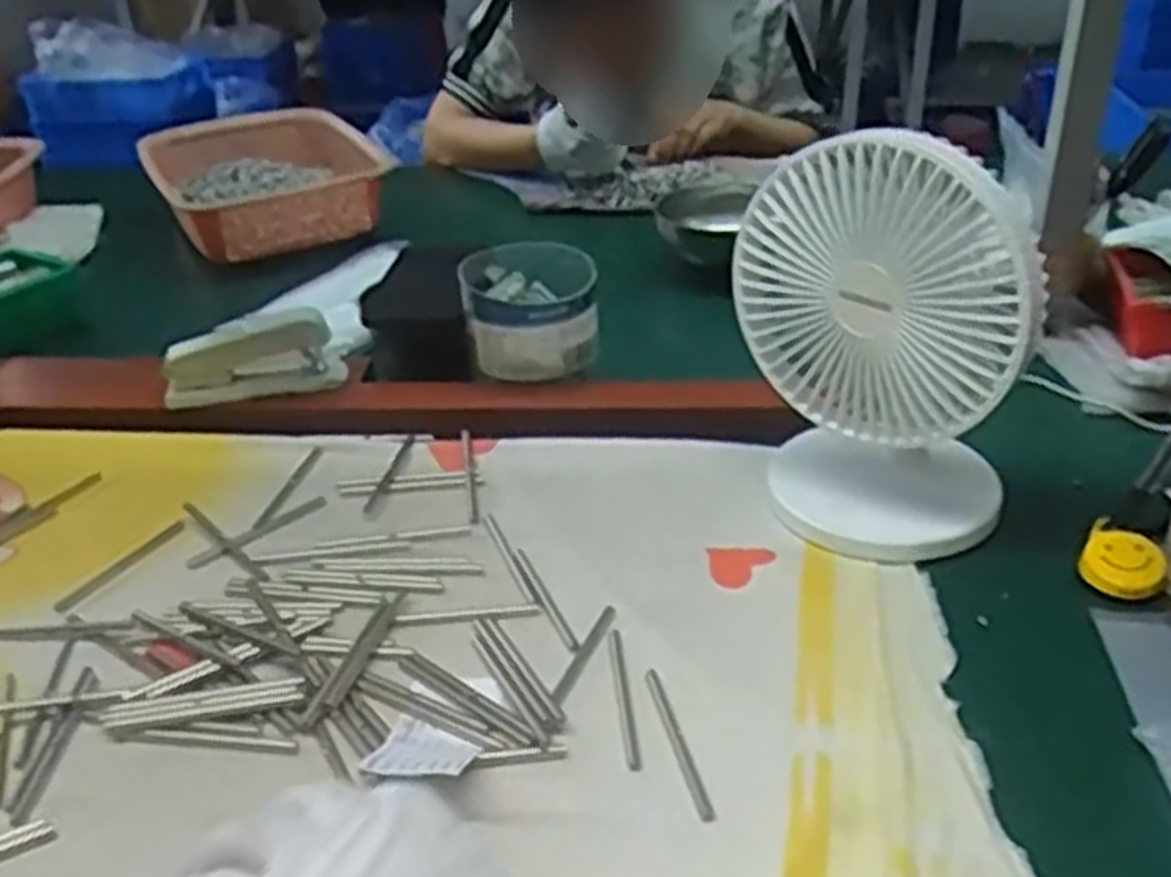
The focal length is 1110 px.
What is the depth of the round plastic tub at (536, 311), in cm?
82.7
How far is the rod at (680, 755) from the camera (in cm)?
51.6
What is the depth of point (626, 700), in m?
0.543
